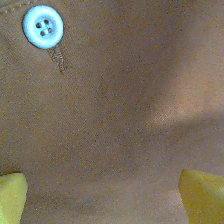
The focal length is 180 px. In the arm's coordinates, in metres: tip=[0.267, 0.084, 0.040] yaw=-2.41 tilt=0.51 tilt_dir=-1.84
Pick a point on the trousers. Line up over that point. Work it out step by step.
Trousers: pixel (124, 117)
Where the gripper would land: (91, 169)
Offset right in the picture ~ 0.020 m
Offset up in the picture ~ 0.029 m
Picture right, in the arm's axes = (cos(yaw), sin(yaw)) = (cos(-2.41), sin(-2.41)) = (-0.744, -0.668)
Picture up, in the arm's axes = (-sin(yaw), cos(yaw)) = (0.668, -0.744)
Move = offset right * picture right + offset up * picture up = 0.020 * (-0.744, -0.668) + 0.029 * (0.668, -0.744) = (0.004, -0.035) m
Target = tip + move = (0.267, 0.084) + (0.004, -0.035) = (0.271, 0.049) m
Distance to move = sqrt(0.004**2 + (-0.035)**2) = 0.035 m
Lined up before moving (within 0.02 m)? 0.035 >= 0.02, so no
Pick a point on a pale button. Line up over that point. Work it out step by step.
Pale button: pixel (43, 26)
Where the gripper would land: (91, 169)
Offset right in the picture ~ -0.024 m
Offset up in the picture ~ 0.071 m
Picture right, in the arm's axes = (cos(yaw), sin(yaw)) = (cos(-2.41), sin(-2.41)) = (-0.744, -0.668)
Picture up, in the arm's axes = (-sin(yaw), cos(yaw)) = (0.668, -0.744)
Move = offset right * picture right + offset up * picture up = -0.024 * (-0.744, -0.668) + 0.071 * (0.668, -0.744) = (0.065, -0.037) m
Target = tip + move = (0.267, 0.084) + (0.065, -0.037) = (0.332, 0.047) m
Distance to move = sqrt(0.065**2 + (-0.037)**2) = 0.075 m
Lined up before moving (within 0.02 m)? 0.075 >= 0.02, so no
